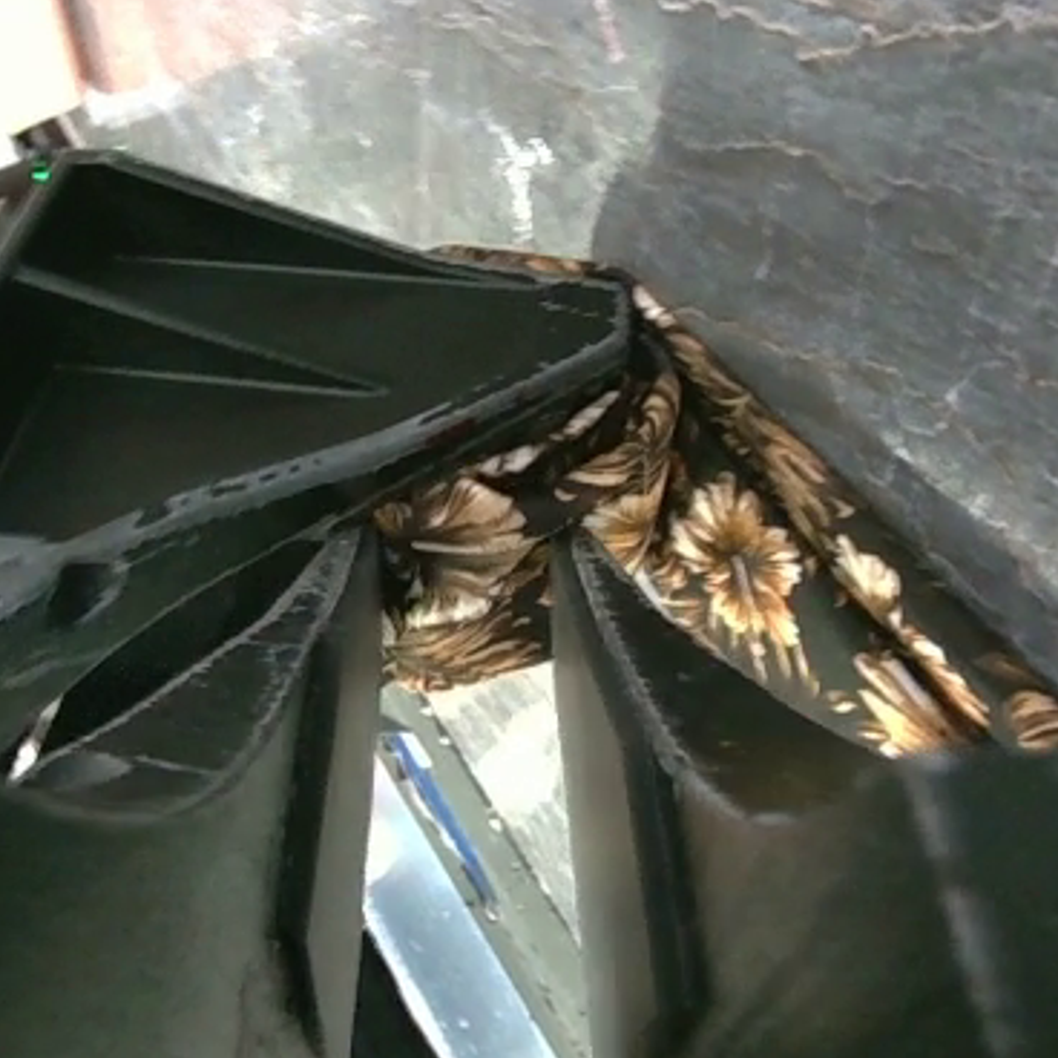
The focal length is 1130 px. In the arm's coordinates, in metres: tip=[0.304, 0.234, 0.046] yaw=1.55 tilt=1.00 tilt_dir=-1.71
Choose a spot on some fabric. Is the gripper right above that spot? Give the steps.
Fabric: pixel (723, 513)
Where the gripper would land: (658, 452)
Error right in the picture ≈ 0.014 m
Error up in the picture ≈ 0.000 m
Picture right, in the arm's axes = (cos(yaw), sin(yaw)) = (cos(1.55), sin(1.55)) = (0.021, 1.000)
Picture up, in the arm's axes = (-sin(yaw), cos(yaw)) = (-1.000, 0.021)
Move = error right × picture right + error up × picture up = 0.014 × (0.021, 1.000) + 0.000 × (-1.000, 0.021) = (0.000, 0.014) m
New position = tip + move = (0.304, 0.234) + (0.000, 0.014) = (0.304, 0.248) m
Distance to move = √(0.000² + 0.014²) = 0.014 m
Lined up (within 0.02 m)? 0.014 < 0.02, so yes
